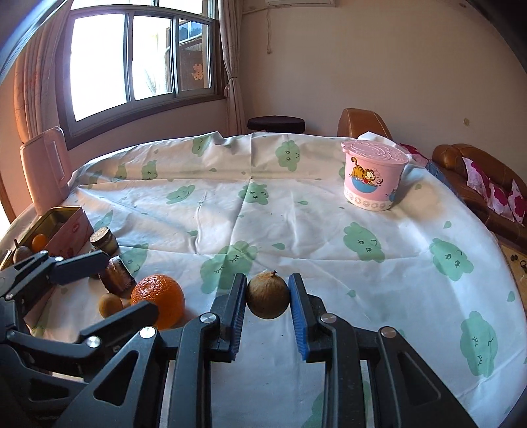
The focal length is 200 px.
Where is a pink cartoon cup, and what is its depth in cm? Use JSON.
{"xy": [374, 165], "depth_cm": 22.5}
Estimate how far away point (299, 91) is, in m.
1.92
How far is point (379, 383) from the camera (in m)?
0.05
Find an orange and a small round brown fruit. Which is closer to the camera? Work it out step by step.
Orange: at (158, 288), depth ≈ 12.9 cm
Small round brown fruit: at (267, 296), depth ≈ 10.3 cm
Compare the depths: 10.3 < 12.9
Answer: small round brown fruit
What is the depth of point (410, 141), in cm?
172.7
